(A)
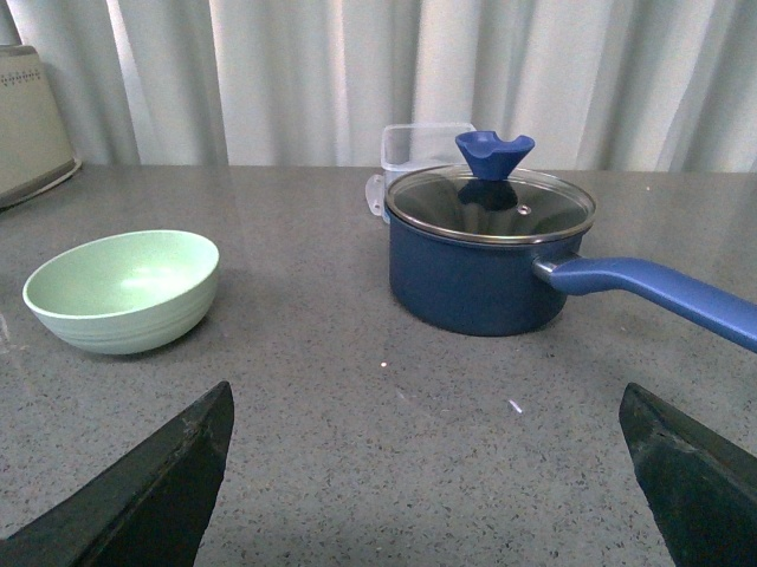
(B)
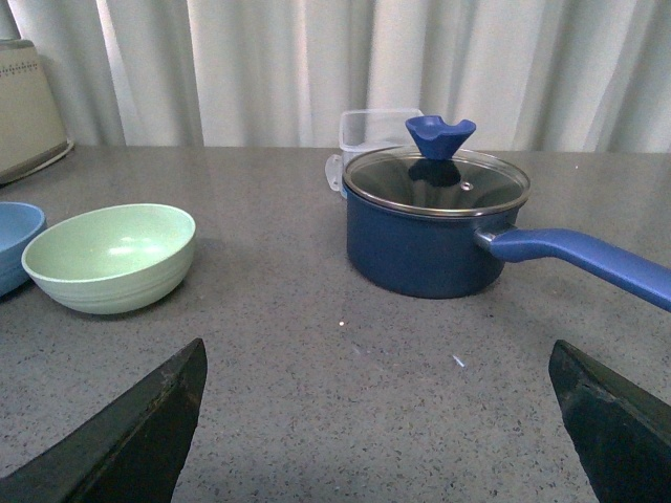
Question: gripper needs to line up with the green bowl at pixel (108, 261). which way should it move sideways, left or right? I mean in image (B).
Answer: left

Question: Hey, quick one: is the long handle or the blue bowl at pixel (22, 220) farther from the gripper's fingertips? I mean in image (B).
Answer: the blue bowl

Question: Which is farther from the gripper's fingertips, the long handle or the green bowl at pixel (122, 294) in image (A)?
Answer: the green bowl

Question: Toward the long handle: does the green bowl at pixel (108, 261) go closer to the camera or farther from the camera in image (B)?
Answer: closer

